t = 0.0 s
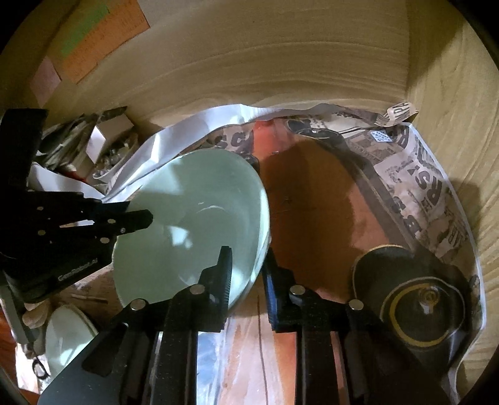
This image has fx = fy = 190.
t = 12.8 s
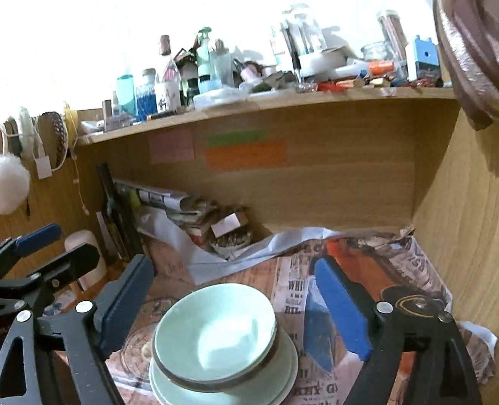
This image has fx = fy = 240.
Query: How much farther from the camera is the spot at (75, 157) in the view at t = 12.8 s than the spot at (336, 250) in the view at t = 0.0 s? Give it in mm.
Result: 303 millimeters
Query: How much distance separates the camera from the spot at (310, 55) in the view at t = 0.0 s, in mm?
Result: about 163 millimeters
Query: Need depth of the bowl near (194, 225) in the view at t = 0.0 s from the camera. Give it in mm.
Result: about 181 millimeters
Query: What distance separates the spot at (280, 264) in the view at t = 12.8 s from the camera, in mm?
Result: about 518 millimeters
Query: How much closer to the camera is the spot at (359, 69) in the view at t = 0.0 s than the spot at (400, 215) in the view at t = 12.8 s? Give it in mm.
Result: 342 millimeters
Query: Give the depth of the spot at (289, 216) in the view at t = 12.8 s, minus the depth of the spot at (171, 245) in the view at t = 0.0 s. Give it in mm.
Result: 410 millimeters
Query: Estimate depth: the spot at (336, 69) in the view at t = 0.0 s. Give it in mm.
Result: about 169 millimeters
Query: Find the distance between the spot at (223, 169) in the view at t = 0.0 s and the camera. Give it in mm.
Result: about 156 millimeters
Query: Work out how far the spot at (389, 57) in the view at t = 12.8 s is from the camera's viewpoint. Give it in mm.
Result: about 299 millimeters
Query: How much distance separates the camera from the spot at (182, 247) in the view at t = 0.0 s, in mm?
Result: about 174 millimeters
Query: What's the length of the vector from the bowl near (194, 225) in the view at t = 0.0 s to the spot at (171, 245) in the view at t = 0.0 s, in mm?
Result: about 31 millimeters
